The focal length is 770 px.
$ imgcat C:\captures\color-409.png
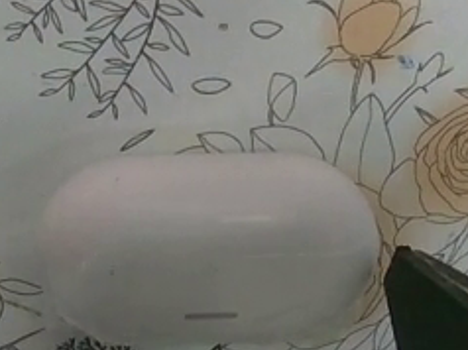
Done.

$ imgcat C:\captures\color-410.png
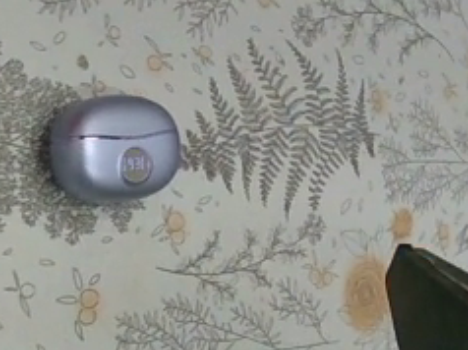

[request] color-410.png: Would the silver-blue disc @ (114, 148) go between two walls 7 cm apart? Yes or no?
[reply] yes
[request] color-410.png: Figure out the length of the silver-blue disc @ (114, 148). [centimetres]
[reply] 6.2 cm
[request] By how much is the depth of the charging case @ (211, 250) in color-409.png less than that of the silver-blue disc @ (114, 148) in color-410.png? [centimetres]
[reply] 19.1 cm
